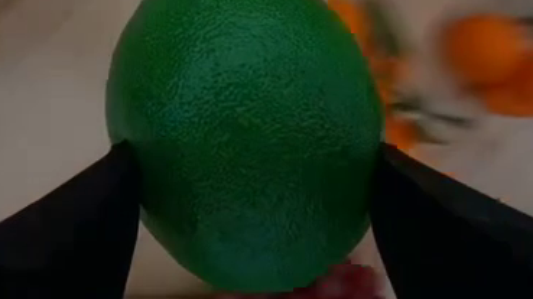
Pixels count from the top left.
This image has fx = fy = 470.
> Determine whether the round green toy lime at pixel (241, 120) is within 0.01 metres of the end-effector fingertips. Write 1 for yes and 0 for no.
0
